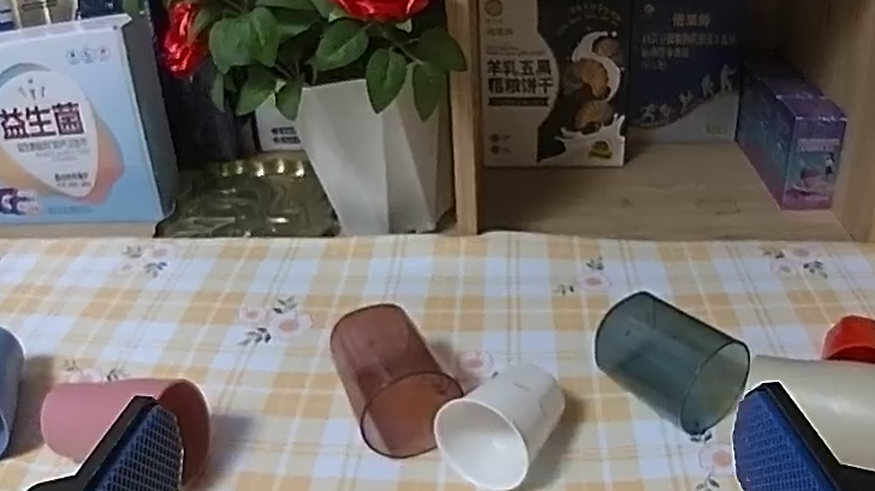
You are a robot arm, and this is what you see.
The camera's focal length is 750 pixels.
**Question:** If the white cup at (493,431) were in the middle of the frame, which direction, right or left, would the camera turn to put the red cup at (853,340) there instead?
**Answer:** Right.

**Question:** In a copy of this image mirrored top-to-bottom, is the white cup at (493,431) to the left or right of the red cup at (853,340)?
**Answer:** Left.

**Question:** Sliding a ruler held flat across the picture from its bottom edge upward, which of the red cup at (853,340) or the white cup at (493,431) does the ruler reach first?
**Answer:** The white cup.

